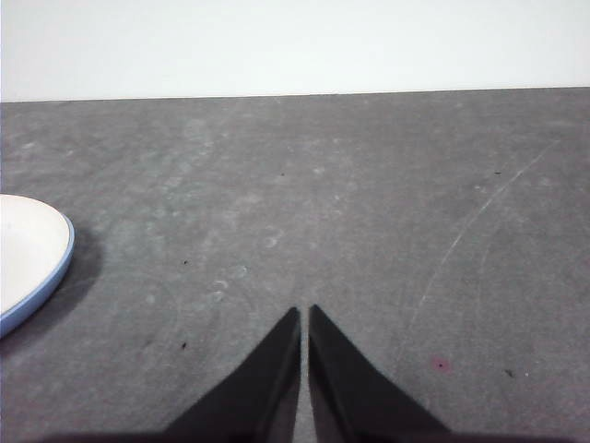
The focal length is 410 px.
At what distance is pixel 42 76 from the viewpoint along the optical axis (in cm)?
71.5

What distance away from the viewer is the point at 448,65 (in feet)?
2.130

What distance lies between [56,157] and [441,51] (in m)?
0.565

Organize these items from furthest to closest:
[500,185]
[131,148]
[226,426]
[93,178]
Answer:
[131,148], [93,178], [500,185], [226,426]

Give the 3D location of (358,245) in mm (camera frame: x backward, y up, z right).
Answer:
(-345, -21, 46)

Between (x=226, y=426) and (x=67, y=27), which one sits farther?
(x=67, y=27)

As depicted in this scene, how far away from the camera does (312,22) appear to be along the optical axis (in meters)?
0.632

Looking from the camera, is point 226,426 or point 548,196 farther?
point 548,196

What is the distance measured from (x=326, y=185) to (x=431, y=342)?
21.6cm

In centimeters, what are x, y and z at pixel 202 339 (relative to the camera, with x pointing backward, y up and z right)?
(-26.9, -7.7, -6.5)

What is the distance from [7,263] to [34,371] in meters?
0.121

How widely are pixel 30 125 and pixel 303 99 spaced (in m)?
0.422

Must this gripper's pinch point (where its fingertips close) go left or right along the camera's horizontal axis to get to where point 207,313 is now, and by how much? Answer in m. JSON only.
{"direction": "left", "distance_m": 0.066}

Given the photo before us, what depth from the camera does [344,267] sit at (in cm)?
32.3

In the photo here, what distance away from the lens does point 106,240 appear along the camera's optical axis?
37.1 centimetres

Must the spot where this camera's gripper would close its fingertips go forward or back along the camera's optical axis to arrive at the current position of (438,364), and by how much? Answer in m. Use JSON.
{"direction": "forward", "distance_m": 0.122}

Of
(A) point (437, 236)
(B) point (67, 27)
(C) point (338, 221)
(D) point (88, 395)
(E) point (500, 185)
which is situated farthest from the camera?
(B) point (67, 27)

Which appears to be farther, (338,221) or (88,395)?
(338,221)

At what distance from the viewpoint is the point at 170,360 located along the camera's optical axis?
0.257m

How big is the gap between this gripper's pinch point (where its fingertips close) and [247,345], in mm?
153

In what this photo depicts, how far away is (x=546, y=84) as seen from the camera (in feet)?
2.141

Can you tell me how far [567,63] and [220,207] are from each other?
1.898 feet

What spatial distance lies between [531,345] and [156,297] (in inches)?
9.91

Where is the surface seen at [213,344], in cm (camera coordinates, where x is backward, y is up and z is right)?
(-26.5, -7.9, -5.7)

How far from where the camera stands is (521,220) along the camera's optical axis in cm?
36.3

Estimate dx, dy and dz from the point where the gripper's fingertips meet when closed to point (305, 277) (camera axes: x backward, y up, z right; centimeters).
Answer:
(-19.2, -1.4, 0.1)

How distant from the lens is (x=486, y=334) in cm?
26.2
